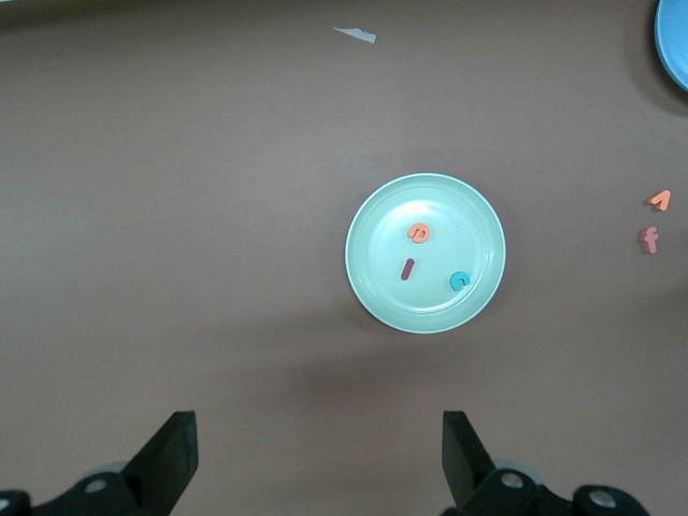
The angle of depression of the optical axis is 86 degrees.
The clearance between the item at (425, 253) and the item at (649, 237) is 7.3 in.
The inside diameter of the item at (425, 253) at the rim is 7.3 in.
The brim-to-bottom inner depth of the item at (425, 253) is 0.7 in.
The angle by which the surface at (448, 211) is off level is 8 degrees.
